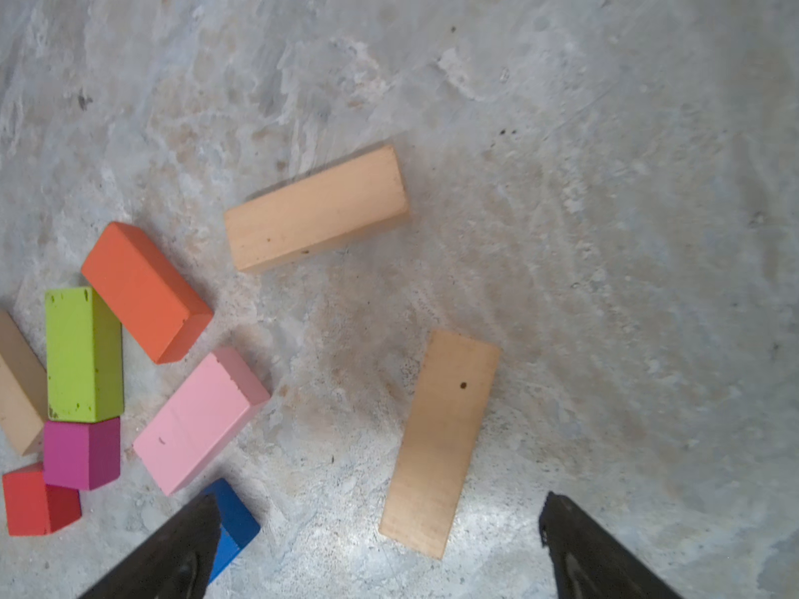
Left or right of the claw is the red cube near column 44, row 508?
Left.
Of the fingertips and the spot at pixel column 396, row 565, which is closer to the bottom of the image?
The spot at pixel column 396, row 565.
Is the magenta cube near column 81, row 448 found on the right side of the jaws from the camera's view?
No.
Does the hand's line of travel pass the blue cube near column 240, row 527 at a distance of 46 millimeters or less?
No.
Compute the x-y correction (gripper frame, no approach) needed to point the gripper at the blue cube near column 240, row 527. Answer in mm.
Left by 59 millimeters and down by 53 millimeters.
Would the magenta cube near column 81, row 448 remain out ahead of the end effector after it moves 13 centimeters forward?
No.
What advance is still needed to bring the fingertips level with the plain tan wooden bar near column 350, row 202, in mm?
71 millimeters.
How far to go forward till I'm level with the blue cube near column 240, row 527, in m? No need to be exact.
0.03 meters.
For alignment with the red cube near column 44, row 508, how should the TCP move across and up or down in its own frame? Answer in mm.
Left by 166 millimeters and down by 64 millimeters.
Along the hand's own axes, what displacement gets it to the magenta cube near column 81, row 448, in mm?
Left by 140 millimeters, down by 34 millimeters and forward by 58 millimeters.
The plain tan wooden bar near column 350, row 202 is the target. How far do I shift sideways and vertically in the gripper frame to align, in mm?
Left by 9 millimeters and up by 68 millimeters.
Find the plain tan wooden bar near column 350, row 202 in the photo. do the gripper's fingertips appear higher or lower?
Lower.
